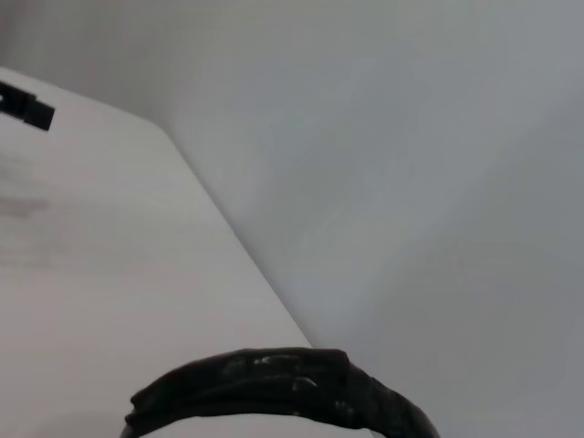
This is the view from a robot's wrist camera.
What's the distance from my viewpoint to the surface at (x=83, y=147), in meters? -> 0.56 m.
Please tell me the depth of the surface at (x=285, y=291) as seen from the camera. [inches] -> 22 in.
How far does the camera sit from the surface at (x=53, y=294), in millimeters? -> 371 mm.
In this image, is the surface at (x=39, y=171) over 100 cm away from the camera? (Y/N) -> N.
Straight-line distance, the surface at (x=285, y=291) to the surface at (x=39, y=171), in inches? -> 10 in.
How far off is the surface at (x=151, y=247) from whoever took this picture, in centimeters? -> 49 cm.
